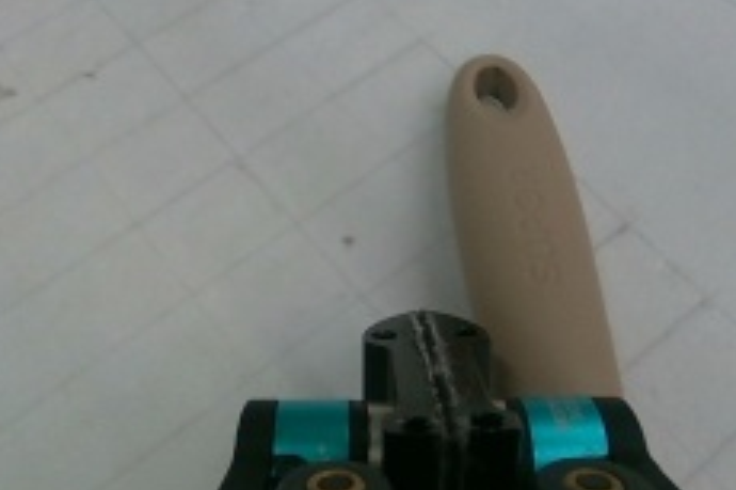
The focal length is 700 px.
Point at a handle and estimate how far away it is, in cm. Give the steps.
Position in the image: (536, 293)
Opposite edges: (460, 248), (582, 218)
Size in pixels = sqrt((582 - 460)**2 + (248 - 218)**2) = 126 px
True size ~ 2.2 cm
Distance from the camera = focal length * true size / size in pixels = 700 * 2.2 / 126 = 12.2 cm
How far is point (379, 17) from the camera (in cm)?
14.9
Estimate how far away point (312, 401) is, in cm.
8.7
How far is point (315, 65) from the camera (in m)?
0.145
